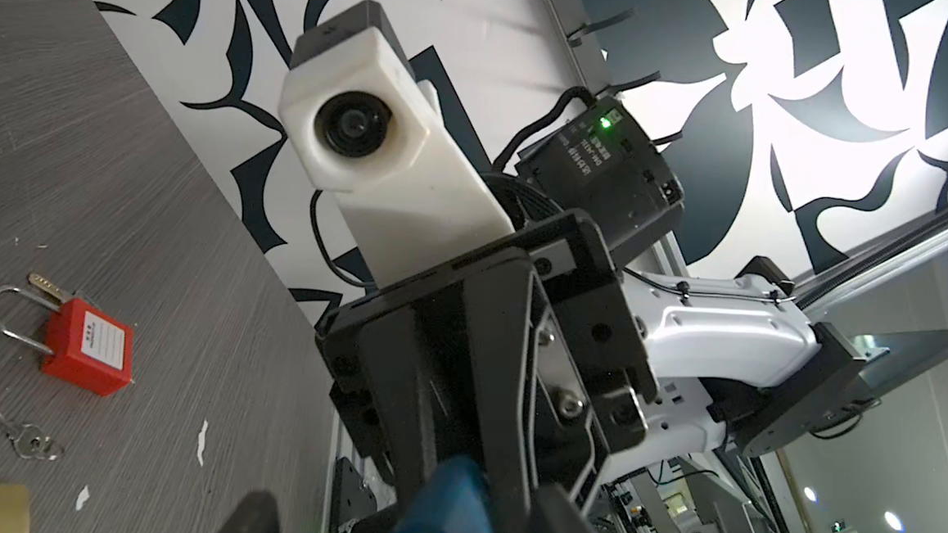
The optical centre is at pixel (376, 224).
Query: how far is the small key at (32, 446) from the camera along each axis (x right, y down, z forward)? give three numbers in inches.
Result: (-7.3, 4.5, 11.0)
